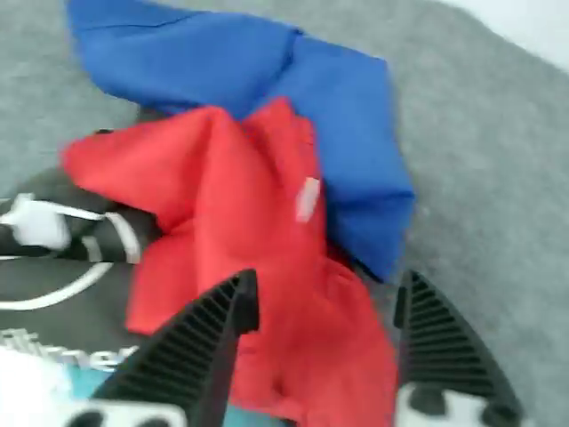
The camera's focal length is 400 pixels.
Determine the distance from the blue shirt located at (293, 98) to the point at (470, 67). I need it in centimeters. Roughly 17.6 cm
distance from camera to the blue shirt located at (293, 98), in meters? Roughly 0.248 m
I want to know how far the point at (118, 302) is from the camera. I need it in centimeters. Roughly 17.9 cm
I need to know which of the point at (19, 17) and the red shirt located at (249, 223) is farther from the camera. The point at (19, 17)
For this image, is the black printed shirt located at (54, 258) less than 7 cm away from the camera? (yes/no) No
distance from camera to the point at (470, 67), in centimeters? Roughly 33.1 cm
